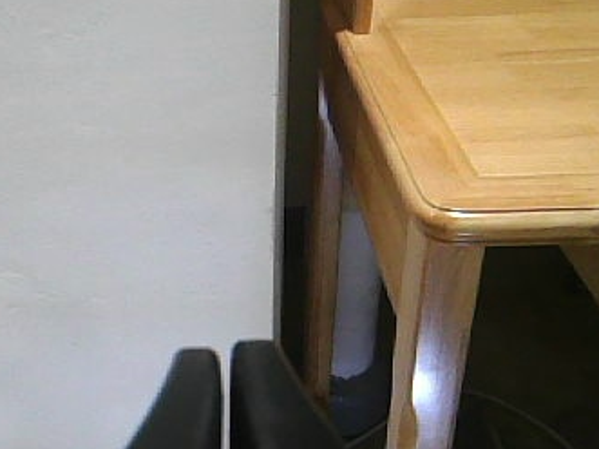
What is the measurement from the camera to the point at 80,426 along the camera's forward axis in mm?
1005

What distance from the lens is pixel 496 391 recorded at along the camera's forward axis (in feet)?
4.248

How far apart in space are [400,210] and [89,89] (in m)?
0.327

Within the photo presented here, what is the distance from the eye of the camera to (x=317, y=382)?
1.289m

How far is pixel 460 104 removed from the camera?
67.7cm

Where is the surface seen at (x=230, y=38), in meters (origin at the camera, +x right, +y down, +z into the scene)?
(-0.060, -0.163, 0.778)

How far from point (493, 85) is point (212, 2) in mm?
243

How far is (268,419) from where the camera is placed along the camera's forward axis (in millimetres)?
97

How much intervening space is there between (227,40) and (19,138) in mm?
213

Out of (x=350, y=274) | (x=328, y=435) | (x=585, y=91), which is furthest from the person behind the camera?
(x=350, y=274)

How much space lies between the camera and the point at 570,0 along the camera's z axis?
2.881 feet

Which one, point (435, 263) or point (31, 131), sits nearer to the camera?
point (435, 263)

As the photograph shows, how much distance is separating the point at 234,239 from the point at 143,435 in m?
0.804

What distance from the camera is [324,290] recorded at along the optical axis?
1190 mm

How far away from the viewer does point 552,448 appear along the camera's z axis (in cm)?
123.1

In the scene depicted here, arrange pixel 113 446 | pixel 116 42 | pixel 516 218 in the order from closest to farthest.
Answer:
pixel 516 218 < pixel 116 42 < pixel 113 446

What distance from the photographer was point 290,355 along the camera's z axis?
4.238ft

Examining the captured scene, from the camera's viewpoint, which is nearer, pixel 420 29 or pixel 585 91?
pixel 585 91

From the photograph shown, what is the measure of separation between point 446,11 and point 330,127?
0.198 meters

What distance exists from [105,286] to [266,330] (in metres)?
0.177

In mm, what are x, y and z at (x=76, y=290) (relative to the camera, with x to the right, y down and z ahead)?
(-226, 68, 905)

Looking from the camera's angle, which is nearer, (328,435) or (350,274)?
(328,435)

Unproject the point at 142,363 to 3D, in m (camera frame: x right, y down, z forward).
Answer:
(-0.169, 0.150, 0.967)
